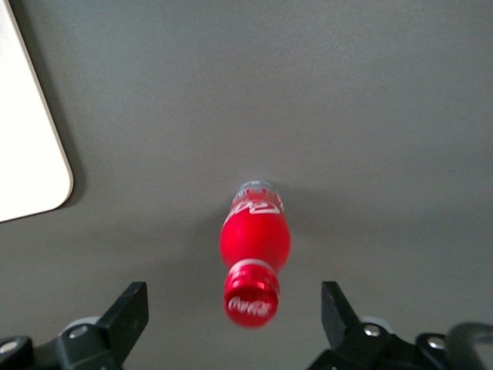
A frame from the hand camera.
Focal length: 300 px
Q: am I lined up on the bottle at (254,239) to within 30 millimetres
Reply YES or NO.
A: YES
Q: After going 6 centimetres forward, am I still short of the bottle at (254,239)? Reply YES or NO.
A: NO
